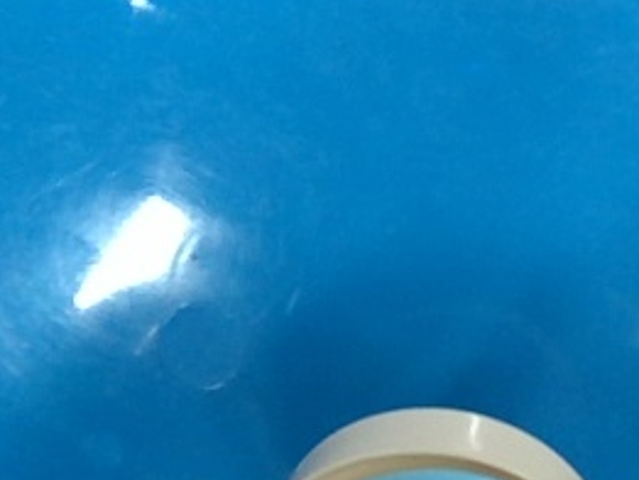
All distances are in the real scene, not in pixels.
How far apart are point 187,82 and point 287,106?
0.059 ft

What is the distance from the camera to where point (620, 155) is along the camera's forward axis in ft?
0.521

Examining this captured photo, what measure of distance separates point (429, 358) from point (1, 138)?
0.085 metres

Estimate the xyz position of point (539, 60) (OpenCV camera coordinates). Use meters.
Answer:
(0.038, -0.031, 0.158)

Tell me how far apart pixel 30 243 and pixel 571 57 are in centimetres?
10.2

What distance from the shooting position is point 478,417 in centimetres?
14.5

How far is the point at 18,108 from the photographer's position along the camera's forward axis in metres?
0.177

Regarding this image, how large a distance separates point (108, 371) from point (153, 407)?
11mm

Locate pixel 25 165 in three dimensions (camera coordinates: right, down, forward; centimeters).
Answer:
(-5.1, -1.4, 18.0)

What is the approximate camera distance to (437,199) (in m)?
0.167

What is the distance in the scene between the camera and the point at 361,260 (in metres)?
0.172

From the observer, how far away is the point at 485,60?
16.0 centimetres

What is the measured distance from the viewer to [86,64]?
17.3cm

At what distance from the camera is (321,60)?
166 mm

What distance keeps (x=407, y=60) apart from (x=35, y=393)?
93mm

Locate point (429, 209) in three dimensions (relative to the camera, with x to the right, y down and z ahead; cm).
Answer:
(2.0, -0.5, 16.8)

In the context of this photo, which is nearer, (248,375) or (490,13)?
(490,13)

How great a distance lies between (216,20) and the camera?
168 mm

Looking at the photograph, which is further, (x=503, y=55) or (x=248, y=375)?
(x=248, y=375)

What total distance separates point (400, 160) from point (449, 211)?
0.013 meters
